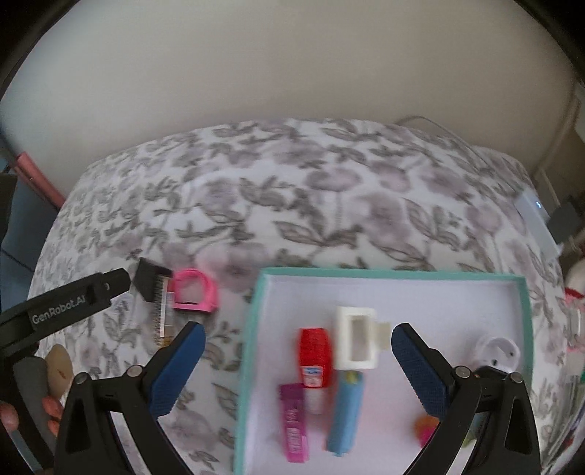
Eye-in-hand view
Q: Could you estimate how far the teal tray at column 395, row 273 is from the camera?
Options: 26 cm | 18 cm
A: 18 cm
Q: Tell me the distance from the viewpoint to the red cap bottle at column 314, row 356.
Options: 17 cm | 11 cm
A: 17 cm
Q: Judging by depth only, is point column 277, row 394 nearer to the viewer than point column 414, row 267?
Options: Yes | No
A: Yes
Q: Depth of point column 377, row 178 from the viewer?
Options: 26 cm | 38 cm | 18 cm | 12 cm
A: 26 cm
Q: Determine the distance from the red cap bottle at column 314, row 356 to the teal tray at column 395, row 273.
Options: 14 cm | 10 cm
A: 10 cm
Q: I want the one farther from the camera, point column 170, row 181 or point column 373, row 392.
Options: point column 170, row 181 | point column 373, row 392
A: point column 170, row 181
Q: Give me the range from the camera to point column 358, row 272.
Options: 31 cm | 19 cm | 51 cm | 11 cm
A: 19 cm
